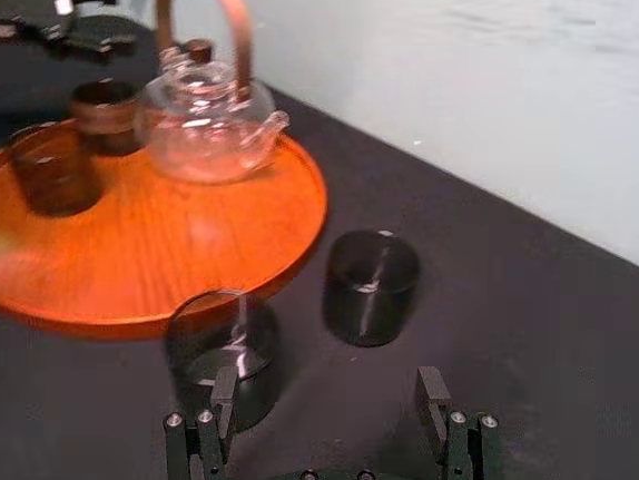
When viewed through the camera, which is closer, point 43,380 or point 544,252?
point 43,380

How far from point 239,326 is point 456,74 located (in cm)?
35.5

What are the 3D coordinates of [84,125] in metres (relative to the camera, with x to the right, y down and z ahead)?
(-0.240, -0.117, 0.442)

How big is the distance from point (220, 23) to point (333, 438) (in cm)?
65.9

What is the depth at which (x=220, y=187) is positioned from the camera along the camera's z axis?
0.443 m

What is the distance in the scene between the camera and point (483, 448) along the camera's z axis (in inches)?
5.61

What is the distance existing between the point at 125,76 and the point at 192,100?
310 mm

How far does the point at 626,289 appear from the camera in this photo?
384mm

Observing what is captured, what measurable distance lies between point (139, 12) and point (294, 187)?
643mm

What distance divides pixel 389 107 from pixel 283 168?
16.6cm

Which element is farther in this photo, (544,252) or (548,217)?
(548,217)

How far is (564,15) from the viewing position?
0.383 metres

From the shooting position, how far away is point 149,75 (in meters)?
0.655

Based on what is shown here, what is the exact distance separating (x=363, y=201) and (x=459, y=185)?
11.8cm

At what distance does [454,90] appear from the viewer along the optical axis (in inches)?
18.85

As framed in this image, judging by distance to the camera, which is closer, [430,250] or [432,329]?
[432,329]

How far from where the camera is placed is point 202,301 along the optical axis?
0.265m

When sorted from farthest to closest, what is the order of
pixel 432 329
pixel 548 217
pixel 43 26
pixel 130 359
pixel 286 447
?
pixel 548 217
pixel 43 26
pixel 432 329
pixel 130 359
pixel 286 447

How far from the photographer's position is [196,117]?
0.408m

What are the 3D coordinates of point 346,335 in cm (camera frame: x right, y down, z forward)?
(1.9, 6.9, 31.3)

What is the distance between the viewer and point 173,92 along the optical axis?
1.365 feet

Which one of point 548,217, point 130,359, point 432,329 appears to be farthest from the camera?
point 548,217

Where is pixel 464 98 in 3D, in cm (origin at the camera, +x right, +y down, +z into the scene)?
(15.6, -15.2, 47.5)
